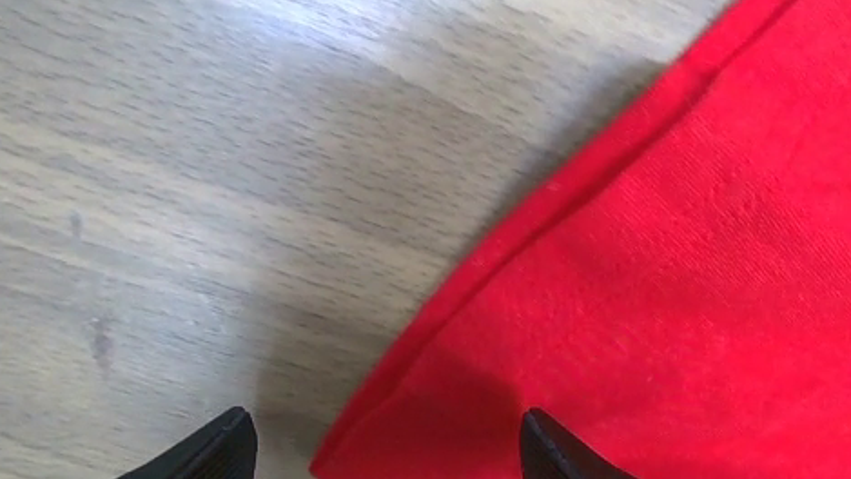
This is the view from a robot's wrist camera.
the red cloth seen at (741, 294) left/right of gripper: right
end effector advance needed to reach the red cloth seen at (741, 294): 1.9 cm
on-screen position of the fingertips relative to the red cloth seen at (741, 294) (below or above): below
